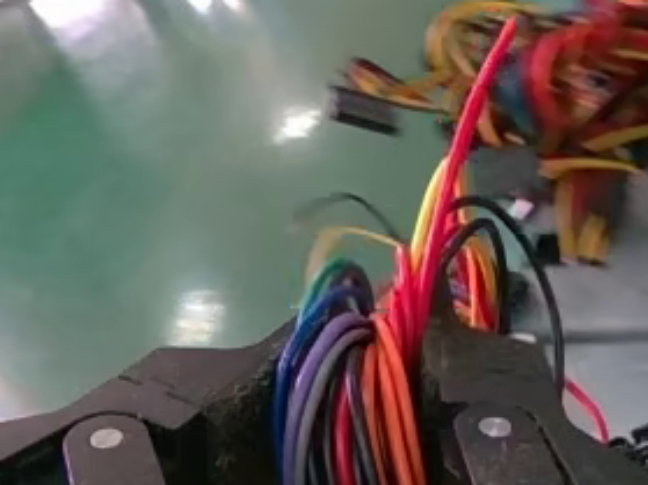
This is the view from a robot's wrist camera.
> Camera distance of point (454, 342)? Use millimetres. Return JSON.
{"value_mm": 136}
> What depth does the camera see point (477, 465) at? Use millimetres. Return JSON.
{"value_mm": 107}
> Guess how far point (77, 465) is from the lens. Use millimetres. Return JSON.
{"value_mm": 106}
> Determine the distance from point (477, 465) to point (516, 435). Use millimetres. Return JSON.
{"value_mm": 8}
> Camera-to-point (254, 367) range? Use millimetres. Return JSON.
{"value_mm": 135}
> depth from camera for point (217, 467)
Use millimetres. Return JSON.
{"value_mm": 127}
